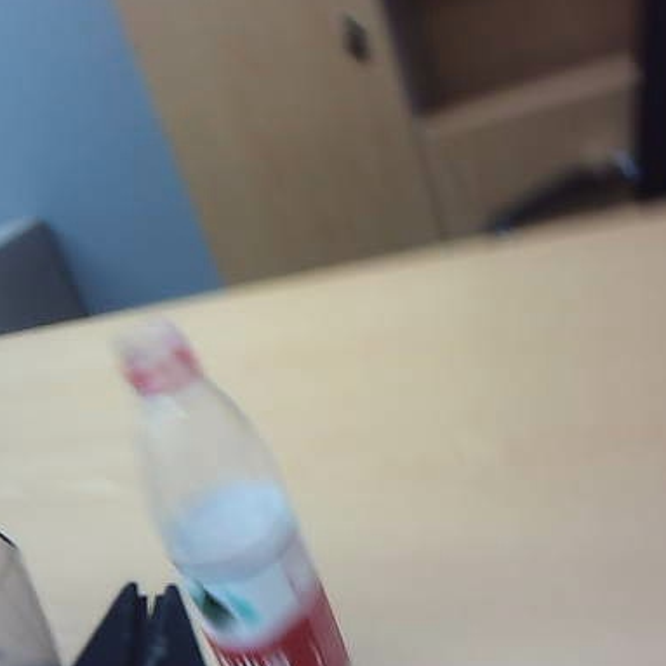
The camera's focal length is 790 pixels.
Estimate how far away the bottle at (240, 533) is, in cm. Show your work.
Actual span ≈ 6.0 cm
Edge pixels: (171, 561), (292, 513)
Apparent span = sqrt((292 - 171)^2 + (561 - 513)^2) = 130 px
Depth = focal length * actual span / apparent span = 790 * 6.0 / 130 = 36.5 cm
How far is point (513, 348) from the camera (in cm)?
69.0
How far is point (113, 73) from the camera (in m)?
2.235
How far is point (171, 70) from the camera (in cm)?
166.9
